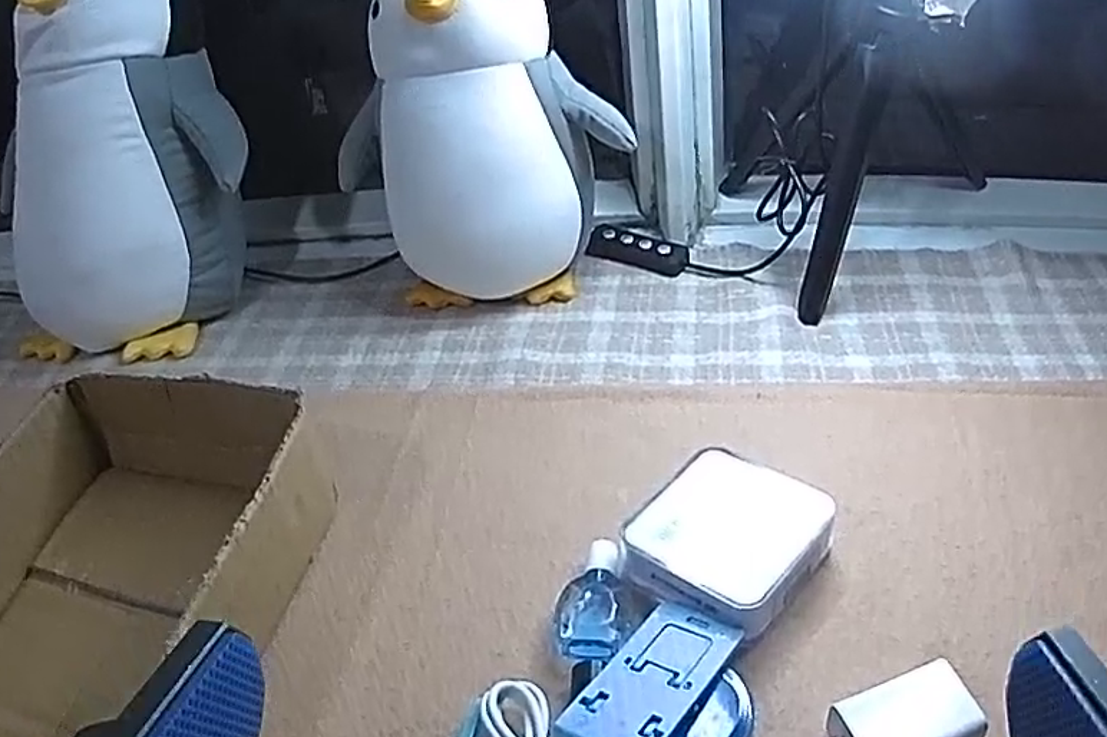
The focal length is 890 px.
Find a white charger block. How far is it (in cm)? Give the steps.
Location: (734, 535)
Opposite edges: (649, 502), (808, 575)
Apparent span = √((808 − 649)² + (575 − 502)²) = 175 px
Physical span ≈ 7.3 cm
Depth = focal length × physical span ÷ apparent span = 890 × 7.3 ÷ 175 = 37.1 cm
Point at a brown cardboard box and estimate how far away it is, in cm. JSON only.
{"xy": [136, 509], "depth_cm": 40.3}
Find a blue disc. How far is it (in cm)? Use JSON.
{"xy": [717, 736], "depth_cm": 29.1}
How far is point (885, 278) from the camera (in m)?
0.540
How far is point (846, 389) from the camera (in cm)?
45.5
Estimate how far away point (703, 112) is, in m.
0.544
